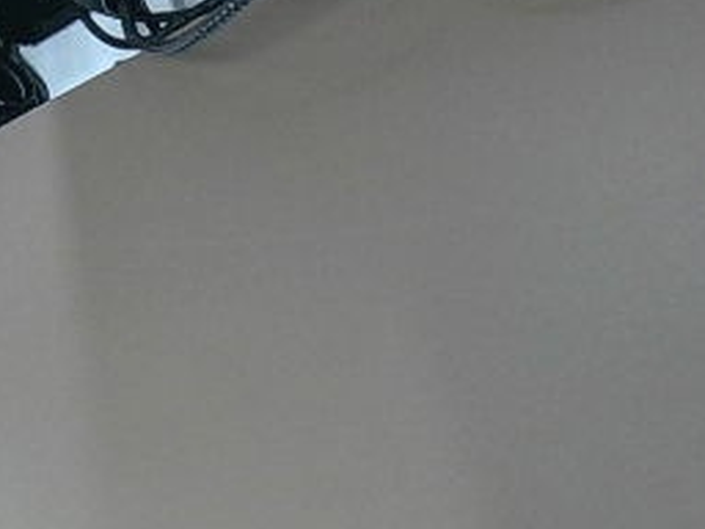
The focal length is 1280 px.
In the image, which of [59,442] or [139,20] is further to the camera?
[139,20]

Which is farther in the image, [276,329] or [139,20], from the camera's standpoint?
[139,20]

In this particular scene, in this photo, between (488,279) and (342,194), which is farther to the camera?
(342,194)

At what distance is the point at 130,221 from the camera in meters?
0.42

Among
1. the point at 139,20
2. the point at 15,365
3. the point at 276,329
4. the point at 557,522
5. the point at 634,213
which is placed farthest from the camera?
the point at 139,20

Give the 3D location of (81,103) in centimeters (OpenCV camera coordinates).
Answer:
(-9.8, -5.8, 45.8)

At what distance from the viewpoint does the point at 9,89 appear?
56.2 centimetres

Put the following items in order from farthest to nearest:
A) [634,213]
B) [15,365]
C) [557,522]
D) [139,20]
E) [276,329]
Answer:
1. [139,20]
2. [15,365]
3. [276,329]
4. [634,213]
5. [557,522]

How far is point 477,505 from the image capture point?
0.33 meters

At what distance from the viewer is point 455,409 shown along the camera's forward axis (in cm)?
34.2

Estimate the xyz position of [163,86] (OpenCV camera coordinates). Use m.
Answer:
(-0.065, -0.062, 0.442)

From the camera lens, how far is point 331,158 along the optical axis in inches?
15.51

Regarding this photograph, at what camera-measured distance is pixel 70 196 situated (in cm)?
44.3

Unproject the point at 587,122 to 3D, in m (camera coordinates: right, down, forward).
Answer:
(0.064, -0.038, 0.355)

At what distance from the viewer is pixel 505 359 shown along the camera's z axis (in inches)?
13.38

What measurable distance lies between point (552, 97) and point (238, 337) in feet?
0.38

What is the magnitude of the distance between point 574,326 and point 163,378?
130mm

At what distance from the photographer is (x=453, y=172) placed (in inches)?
14.61

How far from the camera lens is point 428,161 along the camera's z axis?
0.38 meters

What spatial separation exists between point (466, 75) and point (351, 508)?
0.430ft

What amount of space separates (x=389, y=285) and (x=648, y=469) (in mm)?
92

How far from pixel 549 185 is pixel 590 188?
0.038ft

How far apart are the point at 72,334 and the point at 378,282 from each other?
11.3 cm
